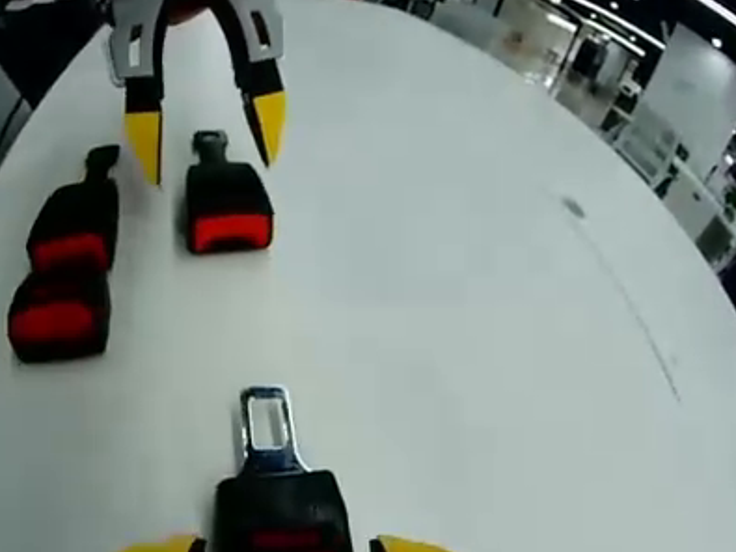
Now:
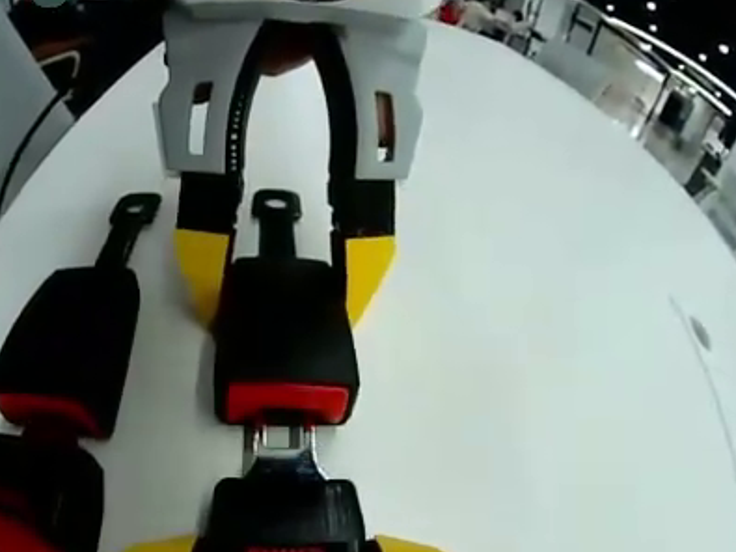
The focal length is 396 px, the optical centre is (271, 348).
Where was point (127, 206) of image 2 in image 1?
[96, 153]
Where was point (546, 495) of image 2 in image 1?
[430, 286]
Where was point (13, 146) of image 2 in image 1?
out of view
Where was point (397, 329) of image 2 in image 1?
[298, 197]
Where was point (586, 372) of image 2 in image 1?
[453, 219]
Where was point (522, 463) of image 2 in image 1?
[404, 266]
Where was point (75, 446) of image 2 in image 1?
[94, 269]
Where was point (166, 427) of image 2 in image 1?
[151, 262]
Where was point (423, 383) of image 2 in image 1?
[320, 224]
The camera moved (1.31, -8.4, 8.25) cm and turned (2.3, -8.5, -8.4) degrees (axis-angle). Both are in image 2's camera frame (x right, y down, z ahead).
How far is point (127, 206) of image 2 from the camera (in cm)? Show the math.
Match in image 1: (96, 153)
Lens distortion: too large to triangulate
Depth: about 22.5 cm
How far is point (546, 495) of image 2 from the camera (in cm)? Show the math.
Match in image 1: (430, 286)
Lens distortion: too large to triangulate
Depth: about 14.7 cm
